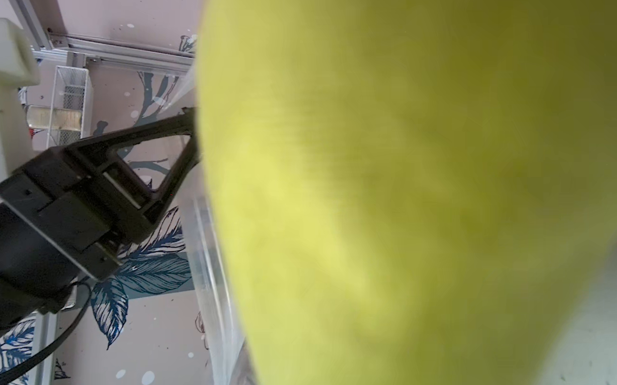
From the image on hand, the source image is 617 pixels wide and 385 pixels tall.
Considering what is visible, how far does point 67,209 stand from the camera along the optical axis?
0.185 metres

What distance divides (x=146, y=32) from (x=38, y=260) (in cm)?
77.1

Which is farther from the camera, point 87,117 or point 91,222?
point 87,117

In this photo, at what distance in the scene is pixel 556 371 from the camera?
0.151m

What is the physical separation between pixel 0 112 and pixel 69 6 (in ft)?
2.364

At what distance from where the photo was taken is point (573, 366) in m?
0.144

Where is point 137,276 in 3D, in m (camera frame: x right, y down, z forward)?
(-0.372, 0.170, 0.776)

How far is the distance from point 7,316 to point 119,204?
2.97 inches

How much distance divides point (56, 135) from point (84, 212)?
63.5 cm

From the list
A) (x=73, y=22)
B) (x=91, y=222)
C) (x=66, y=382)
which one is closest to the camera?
(x=91, y=222)

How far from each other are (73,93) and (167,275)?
41.4cm

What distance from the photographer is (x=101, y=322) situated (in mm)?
738

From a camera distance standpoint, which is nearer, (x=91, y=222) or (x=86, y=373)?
(x=91, y=222)

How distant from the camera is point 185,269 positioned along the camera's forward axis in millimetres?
812

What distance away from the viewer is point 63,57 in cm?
79.5

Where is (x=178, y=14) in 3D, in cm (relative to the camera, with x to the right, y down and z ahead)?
(-29.9, -39.0, 76.7)

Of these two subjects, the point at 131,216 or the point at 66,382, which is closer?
the point at 131,216

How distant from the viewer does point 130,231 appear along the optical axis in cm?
21.1

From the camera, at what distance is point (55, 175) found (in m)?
0.183

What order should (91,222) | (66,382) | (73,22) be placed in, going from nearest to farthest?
(91,222) → (66,382) → (73,22)

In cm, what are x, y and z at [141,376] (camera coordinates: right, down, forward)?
(-34.0, 35.4, 74.1)

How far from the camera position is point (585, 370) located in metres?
0.139

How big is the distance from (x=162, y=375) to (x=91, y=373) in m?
0.127
